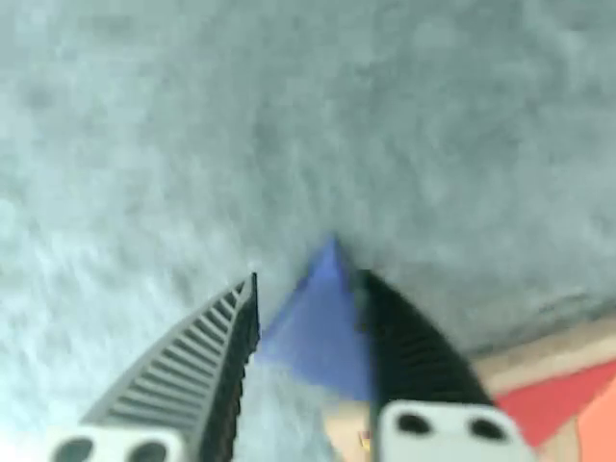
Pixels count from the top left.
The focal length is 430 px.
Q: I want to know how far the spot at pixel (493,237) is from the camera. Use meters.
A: The depth is 0.131 meters.
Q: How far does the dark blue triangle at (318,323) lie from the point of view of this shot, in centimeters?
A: 13.7 centimeters from the camera.
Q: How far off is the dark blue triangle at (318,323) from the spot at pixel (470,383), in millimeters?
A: My estimate is 58 millimeters.
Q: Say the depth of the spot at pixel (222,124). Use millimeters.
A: It's roughly 113 millimeters from the lens.
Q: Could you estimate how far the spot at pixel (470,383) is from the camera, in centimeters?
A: The spot at pixel (470,383) sits about 8.6 centimeters away.
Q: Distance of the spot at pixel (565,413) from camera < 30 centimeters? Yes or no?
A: Yes
